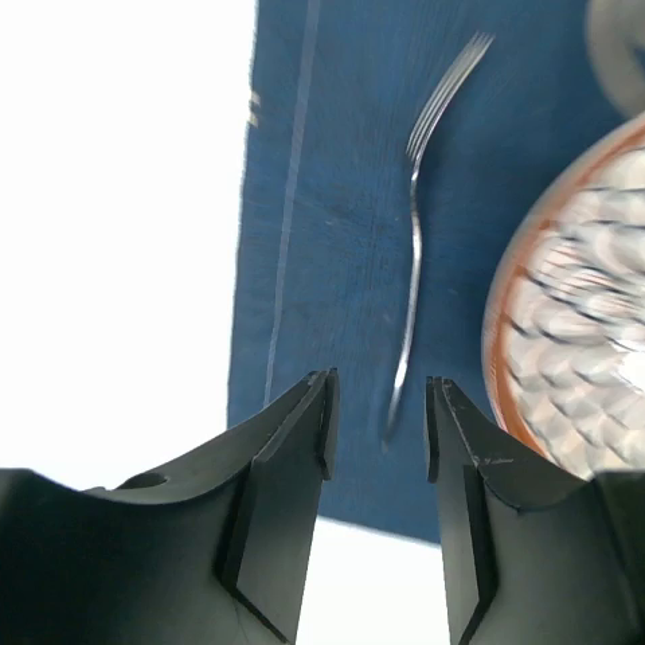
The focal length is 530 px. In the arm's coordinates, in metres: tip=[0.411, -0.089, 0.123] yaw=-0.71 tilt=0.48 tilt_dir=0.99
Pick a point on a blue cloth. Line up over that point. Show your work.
Blue cloth: pixel (350, 67)
Going straight down, the gripper lands at: (403, 269)
Error right in the image: about -0.023 m
Error up in the image: about 0.086 m
Image right, in the arm's axes = (cos(yaw), sin(yaw)) = (cos(-0.71), sin(-0.71)) = (0.758, -0.652)
Image up, in the arm's axes = (-sin(yaw), cos(yaw)) = (0.652, 0.758)
Move = error right * image right + error up * image up = -0.023 * (0.758, -0.652) + 0.086 * (0.652, 0.758) = (0.039, 0.080) m
Target = tip + move = (0.411, -0.089) + (0.039, 0.080) = (0.450, -0.009) m
Length of the move = sqrt(0.039^2 + 0.080^2) = 0.089 m
Lined up already (within 0.02 m)? 0.089 >= 0.02, so no
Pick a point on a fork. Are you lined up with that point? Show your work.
Fork: pixel (469, 57)
Going straight down, the gripper lands at: (403, 269)
Error right in the image: about 0.025 m
Error up in the image: about 0.090 m
Image right, in the arm's axes = (cos(yaw), sin(yaw)) = (cos(-0.71), sin(-0.71)) = (0.758, -0.652)
Image up, in the arm's axes = (-sin(yaw), cos(yaw)) = (0.652, 0.758)
Move = error right * image right + error up * image up = 0.025 * (0.758, -0.652) + 0.090 * (0.652, 0.758) = (0.078, 0.052) m
Target = tip + move = (0.411, -0.089) + (0.078, 0.052) = (0.489, -0.037) m
Length of the move = sqrt(0.078^2 + 0.052^2) = 0.094 m
Lined up (within 0.02 m)? 0.094 >= 0.02, so no
